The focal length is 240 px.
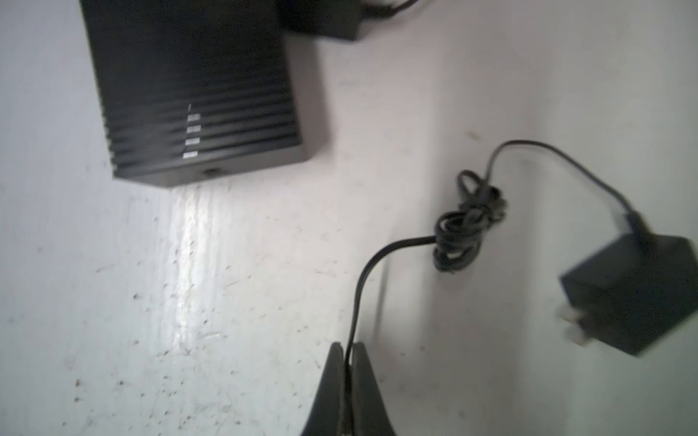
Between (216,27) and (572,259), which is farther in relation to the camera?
(572,259)

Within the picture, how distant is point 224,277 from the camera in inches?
4.51

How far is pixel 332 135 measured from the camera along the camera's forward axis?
0.119m

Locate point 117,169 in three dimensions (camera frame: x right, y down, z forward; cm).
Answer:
(-7.9, -1.5, 8.4)

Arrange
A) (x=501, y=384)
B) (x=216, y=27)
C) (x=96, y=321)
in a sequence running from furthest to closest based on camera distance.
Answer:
(x=501, y=384)
(x=96, y=321)
(x=216, y=27)

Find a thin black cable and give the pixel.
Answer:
(359, 287)

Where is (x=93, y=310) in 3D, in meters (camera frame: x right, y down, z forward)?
(-0.113, 0.040, 0.108)

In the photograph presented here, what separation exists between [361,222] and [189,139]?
0.078 meters

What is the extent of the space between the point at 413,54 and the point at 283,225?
0.336 ft

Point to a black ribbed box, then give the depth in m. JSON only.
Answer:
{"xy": [196, 95], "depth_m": 0.088}

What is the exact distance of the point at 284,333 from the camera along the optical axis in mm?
118

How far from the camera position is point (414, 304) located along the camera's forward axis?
4.96 inches

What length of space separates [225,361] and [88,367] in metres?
0.058

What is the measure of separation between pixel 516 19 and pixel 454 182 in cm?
8.9

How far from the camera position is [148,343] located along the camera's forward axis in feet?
0.365

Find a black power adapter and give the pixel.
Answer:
[634, 294]

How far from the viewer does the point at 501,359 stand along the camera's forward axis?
13.2cm

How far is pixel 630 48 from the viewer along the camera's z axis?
138mm

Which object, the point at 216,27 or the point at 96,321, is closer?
the point at 216,27

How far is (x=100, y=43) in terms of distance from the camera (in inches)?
3.29
